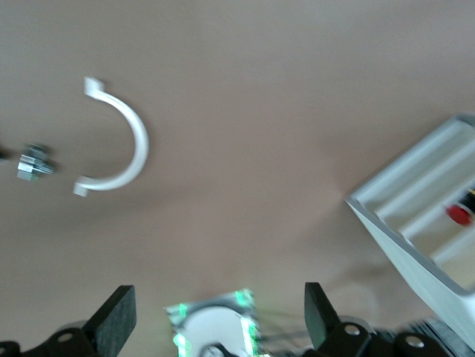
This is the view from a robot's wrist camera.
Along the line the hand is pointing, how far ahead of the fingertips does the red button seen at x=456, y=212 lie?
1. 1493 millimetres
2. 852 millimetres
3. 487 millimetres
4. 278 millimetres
4
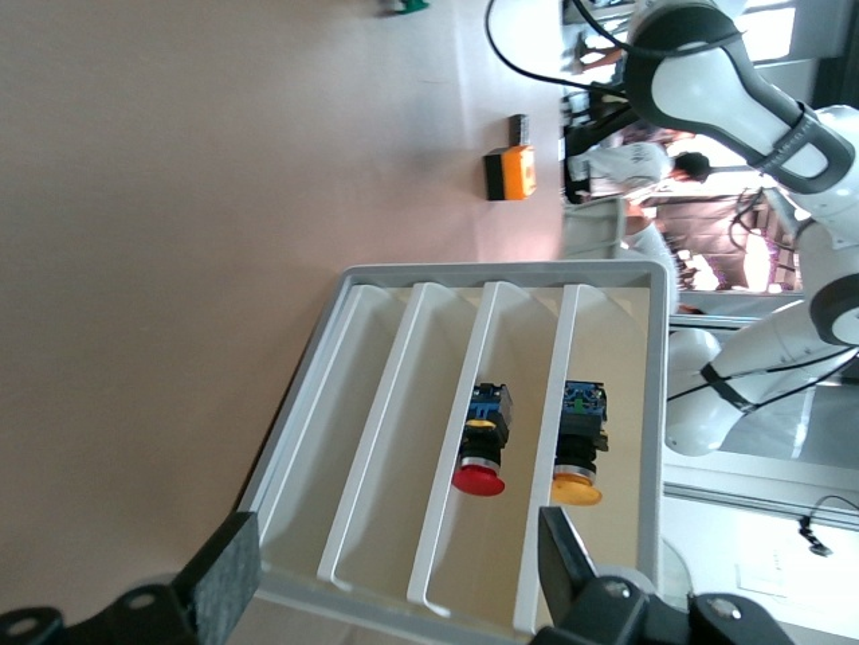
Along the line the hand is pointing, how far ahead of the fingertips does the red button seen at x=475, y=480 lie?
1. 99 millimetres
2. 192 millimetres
2
